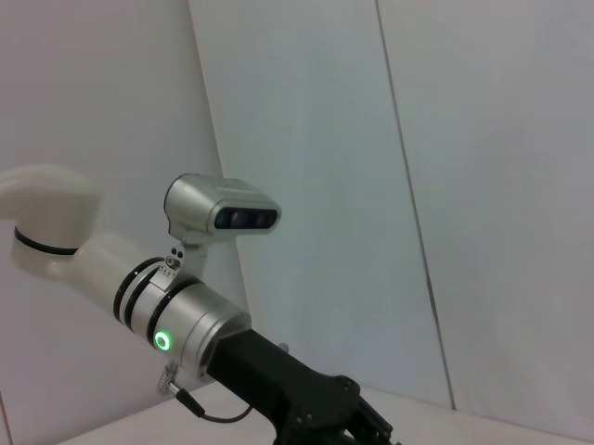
Say the depth of pixel (368, 70).
That's 0.67 m.
how much farther is pixel (32, 374) compared to pixel (507, 220)
Roughly 0.19 m farther from the camera.
How far away does pixel (10, 382) sit from the point where this was shot?
0.74 m, roughly.
Is pixel (374, 328) more than 0.42 m from where the picture was taken? True or false?
true
Find the distance between pixel (395, 325) and the camera.
About 0.71 m.
What is the true 3D distance from pixel (301, 79) to pixel (10, 382)?
About 0.55 m, straight-line.
How far is pixel (301, 79) from where the picture was taken?
Around 0.75 m.
